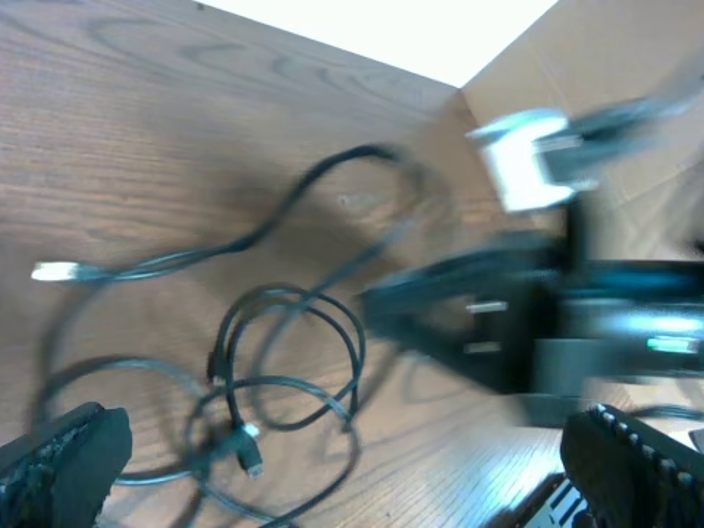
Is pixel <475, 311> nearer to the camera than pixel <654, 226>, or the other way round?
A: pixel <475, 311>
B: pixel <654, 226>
A
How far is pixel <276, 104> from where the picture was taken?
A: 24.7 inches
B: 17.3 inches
A
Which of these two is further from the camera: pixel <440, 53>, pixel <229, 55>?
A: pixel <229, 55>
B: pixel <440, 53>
B
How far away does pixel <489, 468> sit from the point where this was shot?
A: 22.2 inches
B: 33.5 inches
A
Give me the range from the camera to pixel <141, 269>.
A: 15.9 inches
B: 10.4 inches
A
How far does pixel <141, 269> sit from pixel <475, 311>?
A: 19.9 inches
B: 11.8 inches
B
